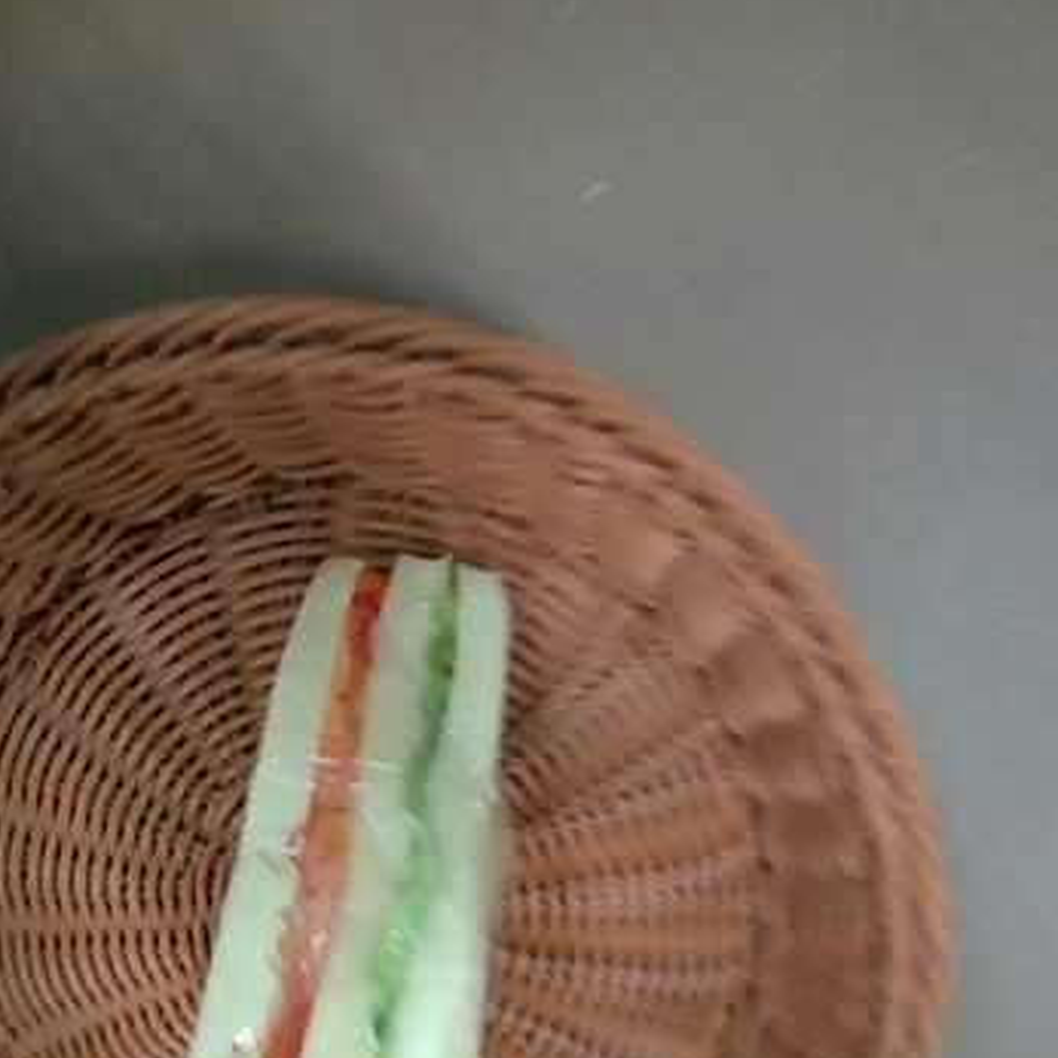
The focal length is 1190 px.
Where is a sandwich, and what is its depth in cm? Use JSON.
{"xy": [350, 906], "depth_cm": 22.4}
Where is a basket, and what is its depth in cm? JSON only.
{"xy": [821, 723], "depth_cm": 25.7}
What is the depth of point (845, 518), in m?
0.30
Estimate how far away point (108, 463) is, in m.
0.28
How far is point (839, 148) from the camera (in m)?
0.29
